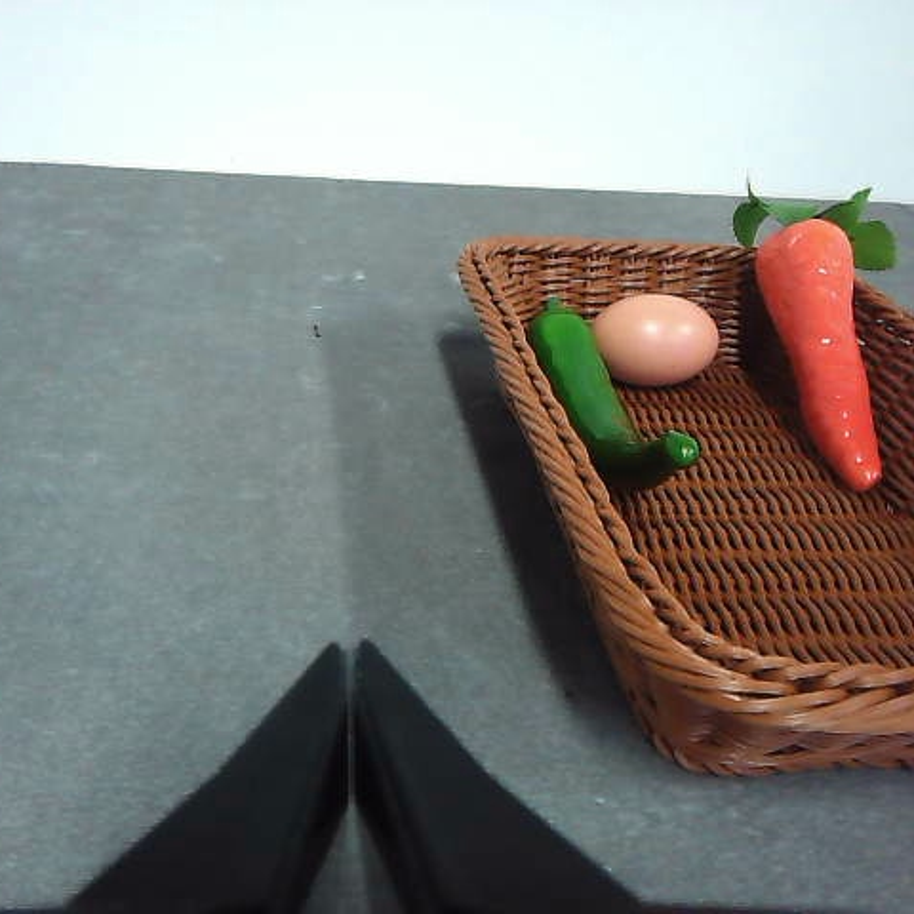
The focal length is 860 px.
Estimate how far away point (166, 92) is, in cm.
67.9
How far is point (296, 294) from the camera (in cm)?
52.9
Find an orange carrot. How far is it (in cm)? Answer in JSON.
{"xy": [823, 343], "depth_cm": 38.2}
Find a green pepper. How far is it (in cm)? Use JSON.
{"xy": [595, 391], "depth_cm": 36.4}
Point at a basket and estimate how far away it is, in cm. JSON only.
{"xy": [623, 574], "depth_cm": 23.0}
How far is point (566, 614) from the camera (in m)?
0.310
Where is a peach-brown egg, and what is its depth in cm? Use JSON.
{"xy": [655, 337], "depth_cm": 40.2}
